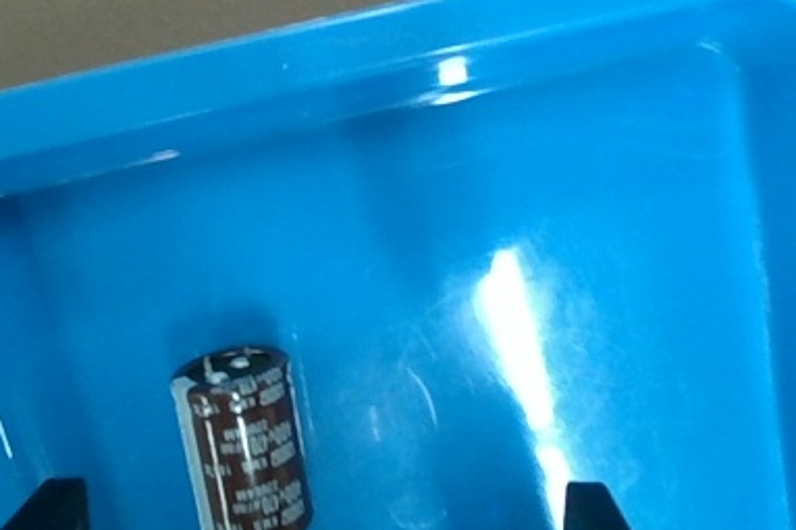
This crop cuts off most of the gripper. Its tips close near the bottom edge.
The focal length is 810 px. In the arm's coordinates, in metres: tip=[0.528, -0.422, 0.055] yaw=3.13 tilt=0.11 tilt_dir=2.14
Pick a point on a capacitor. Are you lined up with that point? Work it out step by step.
Capacitor: at (233, 393)
Going straight down, the gripper lands at: (325, 404)
Offset right in the picture: about -0.021 m
Offset up in the picture: about 0.016 m
Picture right, in the arm's axes = (cos(yaw), sin(yaw)) = (cos(3.13), sin(3.13)) = (-1.000, 0.012)
Picture up, in the arm's axes = (-sin(yaw), cos(yaw)) = (-0.012, -1.000)
Move = offset right * picture right + offset up * picture up = -0.021 * (-1.000, 0.012) + 0.016 * (-0.012, -1.000) = (0.021, -0.016) m
New position = tip + move = (0.528, -0.422) + (0.021, -0.016) = (0.549, -0.438) m
Distance to move = sqrt(0.021^2 + (-0.016)^2) = 0.026 m
Lined up (within 0.02 m)? 0.026 >= 0.02, so no
